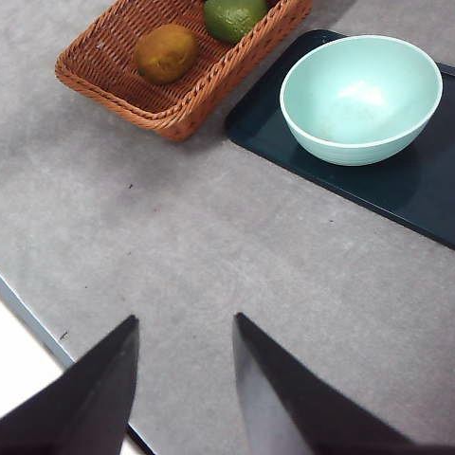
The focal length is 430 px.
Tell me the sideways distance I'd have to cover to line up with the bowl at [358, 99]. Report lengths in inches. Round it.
From here, 6 in to the right.
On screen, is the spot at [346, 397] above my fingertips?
No.
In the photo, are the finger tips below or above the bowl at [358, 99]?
In the photo, the finger tips are below the bowl at [358, 99].
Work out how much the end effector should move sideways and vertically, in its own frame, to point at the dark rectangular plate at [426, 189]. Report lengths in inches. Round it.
Shift 8 in to the right and 1 in down.
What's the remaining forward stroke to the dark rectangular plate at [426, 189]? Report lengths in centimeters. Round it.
About 23 cm, forward only.
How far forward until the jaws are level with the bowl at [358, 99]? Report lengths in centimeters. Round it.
About 31 cm along the axis.
